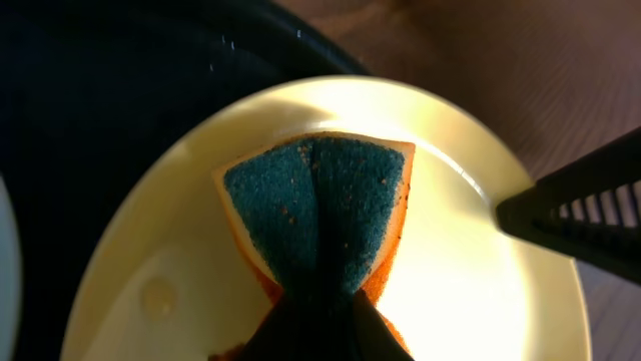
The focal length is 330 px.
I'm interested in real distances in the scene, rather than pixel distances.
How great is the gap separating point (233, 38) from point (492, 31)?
193mm

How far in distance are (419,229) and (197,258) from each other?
0.092m

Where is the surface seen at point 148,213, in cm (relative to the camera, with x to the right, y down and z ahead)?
(-5.5, 1.0, 10.3)

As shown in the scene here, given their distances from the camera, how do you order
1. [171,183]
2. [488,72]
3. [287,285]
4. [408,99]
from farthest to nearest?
1. [488,72]
2. [408,99]
3. [171,183]
4. [287,285]

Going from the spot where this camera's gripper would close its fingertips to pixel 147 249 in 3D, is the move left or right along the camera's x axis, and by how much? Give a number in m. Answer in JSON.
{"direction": "left", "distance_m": 0.056}

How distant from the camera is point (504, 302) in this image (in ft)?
0.491

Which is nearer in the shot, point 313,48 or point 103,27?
point 103,27

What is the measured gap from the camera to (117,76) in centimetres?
12.2

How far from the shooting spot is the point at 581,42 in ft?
0.944

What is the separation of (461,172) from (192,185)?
0.115 metres

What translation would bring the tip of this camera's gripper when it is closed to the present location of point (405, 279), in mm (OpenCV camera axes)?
(36, 8, 43)

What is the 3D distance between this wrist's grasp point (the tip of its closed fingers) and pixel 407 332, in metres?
0.060

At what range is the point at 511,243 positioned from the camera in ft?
0.501

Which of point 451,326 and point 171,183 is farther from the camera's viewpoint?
point 451,326

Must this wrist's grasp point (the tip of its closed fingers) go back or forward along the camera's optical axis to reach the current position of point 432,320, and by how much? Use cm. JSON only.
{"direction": "forward", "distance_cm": 4.3}

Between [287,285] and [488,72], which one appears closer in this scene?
[287,285]

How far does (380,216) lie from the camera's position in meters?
0.081

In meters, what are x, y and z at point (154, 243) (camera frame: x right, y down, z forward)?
(-0.056, 0.020, 0.107)

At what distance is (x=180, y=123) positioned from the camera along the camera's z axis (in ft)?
0.420

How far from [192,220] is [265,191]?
47 mm

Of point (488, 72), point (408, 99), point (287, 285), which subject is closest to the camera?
point (287, 285)

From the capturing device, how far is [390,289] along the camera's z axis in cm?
13.6

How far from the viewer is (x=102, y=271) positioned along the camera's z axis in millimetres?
92

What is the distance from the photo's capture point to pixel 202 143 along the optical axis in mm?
110

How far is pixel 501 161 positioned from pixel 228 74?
0.125 metres

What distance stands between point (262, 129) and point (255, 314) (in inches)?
2.67

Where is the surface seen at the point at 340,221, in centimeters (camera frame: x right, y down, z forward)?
(0.4, 1.0, 8.0)
